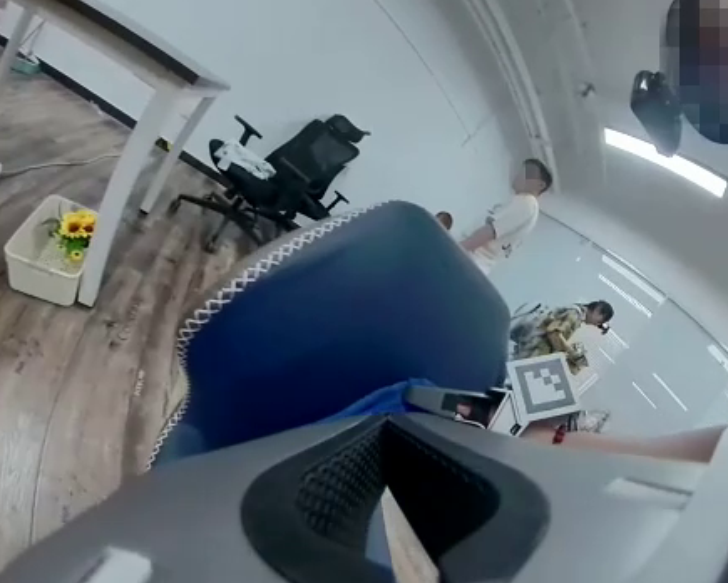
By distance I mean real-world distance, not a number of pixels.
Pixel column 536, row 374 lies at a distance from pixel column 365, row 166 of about 262 cm.
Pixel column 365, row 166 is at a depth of 244 cm.
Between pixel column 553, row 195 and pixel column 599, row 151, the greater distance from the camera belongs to pixel column 553, row 195.
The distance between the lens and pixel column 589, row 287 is 232 cm.
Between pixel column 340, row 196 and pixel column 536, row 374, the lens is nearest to pixel column 536, row 374.
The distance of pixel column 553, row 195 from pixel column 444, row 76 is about 231 cm.
